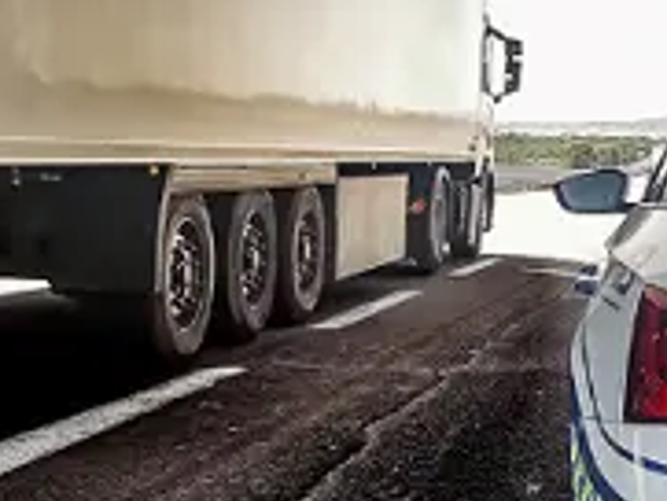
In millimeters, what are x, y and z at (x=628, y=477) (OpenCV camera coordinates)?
(452, 347, 2159)

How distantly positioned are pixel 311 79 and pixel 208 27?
1.74 metres

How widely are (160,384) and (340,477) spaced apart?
2.03m

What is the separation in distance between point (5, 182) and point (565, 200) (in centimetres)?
283

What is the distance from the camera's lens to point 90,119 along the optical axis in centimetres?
579

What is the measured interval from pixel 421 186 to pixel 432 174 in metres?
0.31

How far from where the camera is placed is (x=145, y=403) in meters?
6.04

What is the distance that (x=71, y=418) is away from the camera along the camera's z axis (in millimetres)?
5697

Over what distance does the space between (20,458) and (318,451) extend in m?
1.03

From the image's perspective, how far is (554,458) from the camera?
491 centimetres

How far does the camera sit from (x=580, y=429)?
268cm

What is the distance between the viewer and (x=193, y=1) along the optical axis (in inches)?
262

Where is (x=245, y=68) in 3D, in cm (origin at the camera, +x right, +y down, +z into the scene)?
(-45, -94, 742)

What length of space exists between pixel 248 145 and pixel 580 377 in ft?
16.0

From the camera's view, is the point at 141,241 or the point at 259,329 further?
the point at 259,329

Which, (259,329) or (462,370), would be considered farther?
(259,329)

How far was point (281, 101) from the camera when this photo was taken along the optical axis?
317 inches

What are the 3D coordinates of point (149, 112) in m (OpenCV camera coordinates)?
(-0.80, -0.60, 6.30)

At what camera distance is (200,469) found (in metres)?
4.78

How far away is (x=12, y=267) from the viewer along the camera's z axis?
242 inches
